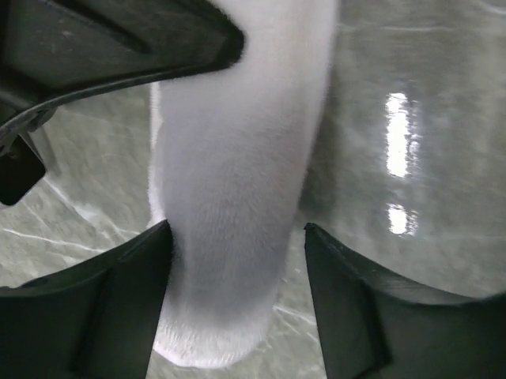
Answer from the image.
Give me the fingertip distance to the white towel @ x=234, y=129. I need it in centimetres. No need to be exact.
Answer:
5
